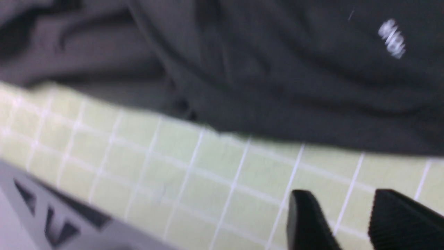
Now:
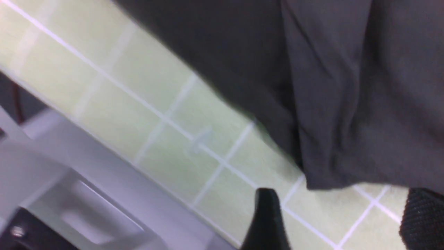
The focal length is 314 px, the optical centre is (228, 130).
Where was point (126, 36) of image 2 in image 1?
[108, 118]
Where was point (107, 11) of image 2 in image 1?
[97, 108]
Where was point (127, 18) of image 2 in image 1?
[107, 108]
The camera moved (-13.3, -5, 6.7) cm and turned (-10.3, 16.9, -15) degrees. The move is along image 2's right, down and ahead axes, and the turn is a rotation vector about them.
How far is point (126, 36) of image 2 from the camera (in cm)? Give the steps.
Match in image 1: (108, 118)
Lens distortion: small
Corrected for the turn = (108, 118) rotated by (10.3, -16.9, 15) degrees = (-4, 1)
Parallax in x = -4 − 126 = -130 px
Pixels from centre = -4 − 228 = -232 px
Depth = (focal length × move right − pixels from centre × move ahead) ÷ parallax = (314 × (-13.3) − (-232) × 6.7) ÷ (-130) = (-4176.2 − (-1554.4)) ÷ (-130) = -2621.8 ÷ (-130) = 20.2 cm
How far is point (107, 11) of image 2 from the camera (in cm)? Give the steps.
Match in image 1: (97, 108)
Lens distortion: small
Corrected for the turn = (97, 108) rotated by (10.3, -16.9, 15) degrees = (-18, -16)
Parallax in x = -18 − 107 = -125 px
Pixels from centre = -18 − 228 = -246 px
Depth = (focal length × move right − pixels from centre × move ahead) ÷ parallax = (314 × (-13.3) − (-246) × 6.7) ÷ (-125) = (-4176.2 − (-1648.2)) ÷ (-125) = -2528 ÷ (-125) = 20.2 cm
